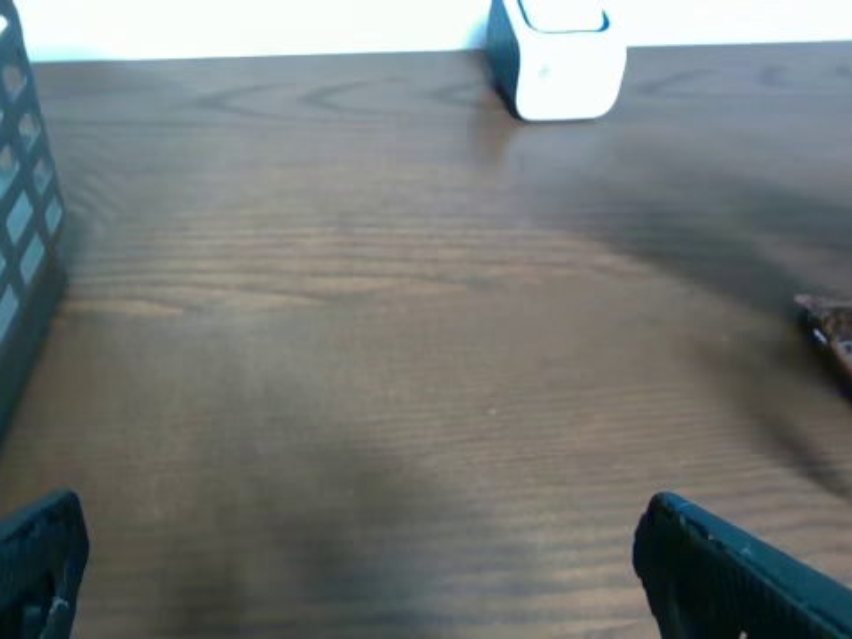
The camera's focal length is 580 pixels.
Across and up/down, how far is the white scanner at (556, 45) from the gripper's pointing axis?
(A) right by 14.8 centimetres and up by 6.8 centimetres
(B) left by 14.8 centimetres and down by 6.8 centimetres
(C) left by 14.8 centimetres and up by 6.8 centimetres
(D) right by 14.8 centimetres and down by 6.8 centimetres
(A) right by 14.8 centimetres and up by 6.8 centimetres
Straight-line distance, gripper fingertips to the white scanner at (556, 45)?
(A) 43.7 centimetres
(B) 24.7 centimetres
(A) 43.7 centimetres
